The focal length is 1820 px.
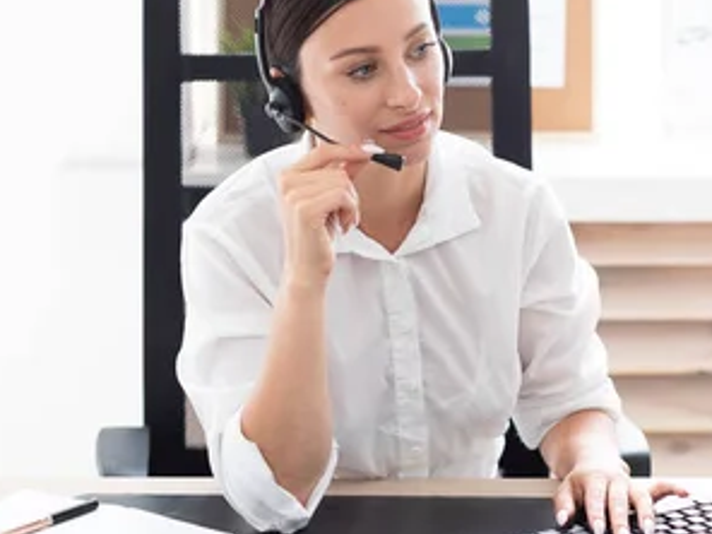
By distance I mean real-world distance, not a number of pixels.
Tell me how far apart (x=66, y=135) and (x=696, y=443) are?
3.55 ft

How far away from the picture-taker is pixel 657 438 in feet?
9.10

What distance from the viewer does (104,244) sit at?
9.43 ft

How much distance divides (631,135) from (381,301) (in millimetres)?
1287

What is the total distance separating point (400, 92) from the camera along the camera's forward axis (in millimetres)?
1658

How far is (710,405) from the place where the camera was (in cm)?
276

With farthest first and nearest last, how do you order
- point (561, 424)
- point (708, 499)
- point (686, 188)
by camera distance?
point (686, 188) → point (561, 424) → point (708, 499)

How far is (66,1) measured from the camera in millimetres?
2822

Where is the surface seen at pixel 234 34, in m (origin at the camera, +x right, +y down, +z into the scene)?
(-0.12, -0.24, 1.90)

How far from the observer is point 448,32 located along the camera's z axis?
1.91 metres

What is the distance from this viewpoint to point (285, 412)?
5.16 feet

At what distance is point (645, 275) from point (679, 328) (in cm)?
10

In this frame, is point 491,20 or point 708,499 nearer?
point 708,499

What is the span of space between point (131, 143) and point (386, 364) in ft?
3.81

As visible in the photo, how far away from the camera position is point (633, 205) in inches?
104

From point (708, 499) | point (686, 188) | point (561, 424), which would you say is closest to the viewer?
point (708, 499)

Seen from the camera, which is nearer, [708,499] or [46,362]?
[708,499]

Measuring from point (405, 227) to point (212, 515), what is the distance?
39 centimetres

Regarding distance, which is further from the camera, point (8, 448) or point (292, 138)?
point (8, 448)

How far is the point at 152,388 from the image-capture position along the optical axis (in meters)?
1.91

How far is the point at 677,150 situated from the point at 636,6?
0.91 feet

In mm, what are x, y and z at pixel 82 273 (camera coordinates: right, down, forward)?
(-427, 10, 2894)

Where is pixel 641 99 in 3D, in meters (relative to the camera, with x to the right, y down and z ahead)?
(0.47, -0.28, 3.00)
